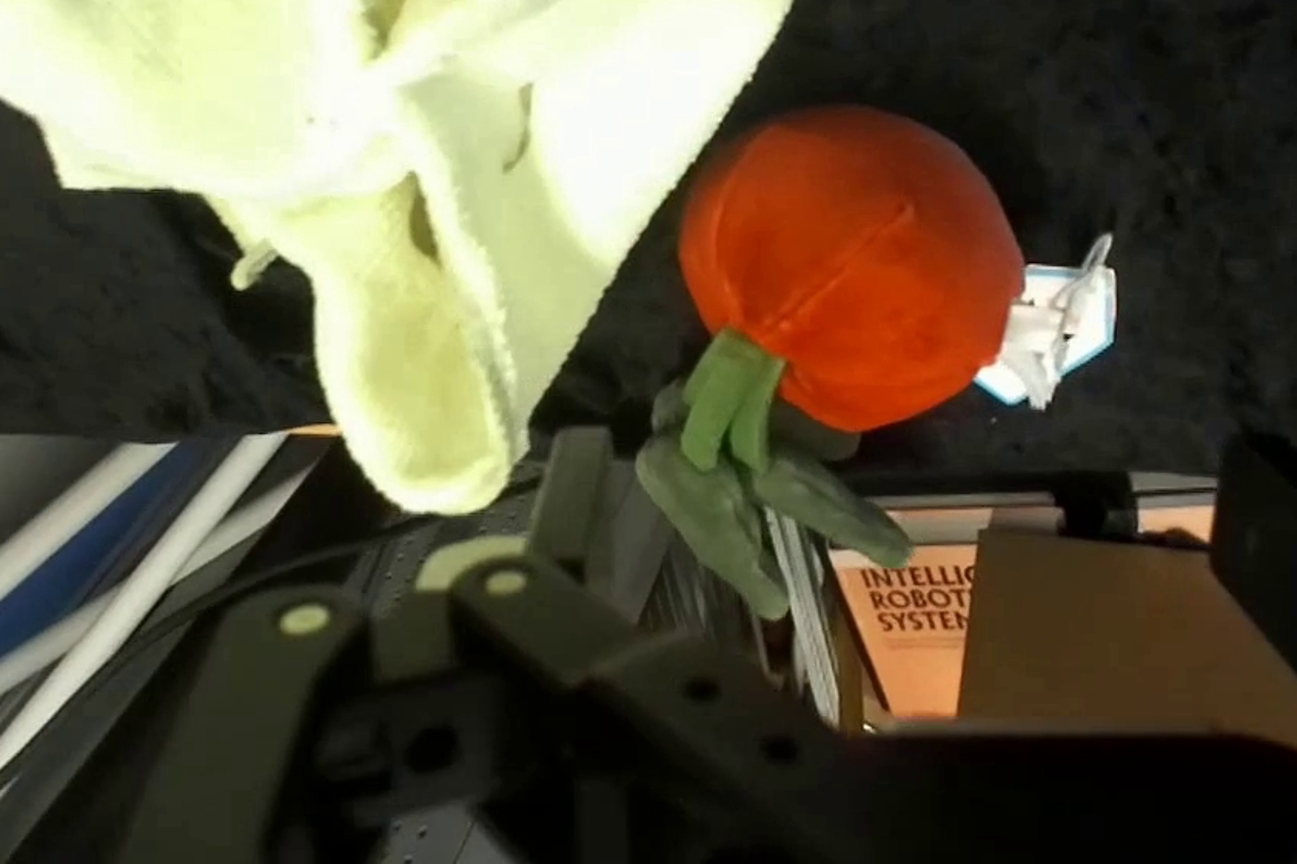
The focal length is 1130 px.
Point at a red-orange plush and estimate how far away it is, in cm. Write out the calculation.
Position in the image: (846, 237)
Opposite edges: (779, 118), (925, 409)
Size in pixels = √((925 − 779)² + (409 − 118)²) = 326 px
True size ≈ 7.6 cm
Depth = focal length × true size / size in pixels = 1130 × 7.6 / 326 = 26.3 cm
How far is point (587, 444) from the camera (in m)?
0.150
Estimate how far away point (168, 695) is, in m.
0.288
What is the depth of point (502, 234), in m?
0.218
